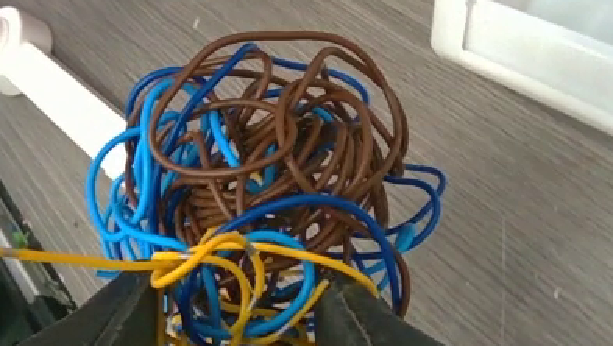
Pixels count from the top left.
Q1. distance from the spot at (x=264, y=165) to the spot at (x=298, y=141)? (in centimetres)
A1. ~1.5 cm.

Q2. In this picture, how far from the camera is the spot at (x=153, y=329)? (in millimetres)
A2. ~132 mm.

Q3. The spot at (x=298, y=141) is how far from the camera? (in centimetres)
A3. ~15.6 cm.

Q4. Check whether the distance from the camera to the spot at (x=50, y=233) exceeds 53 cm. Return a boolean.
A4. False

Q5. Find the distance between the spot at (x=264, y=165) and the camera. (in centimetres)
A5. ~14.4 cm.

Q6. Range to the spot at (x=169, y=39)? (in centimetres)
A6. ~40.6 cm.

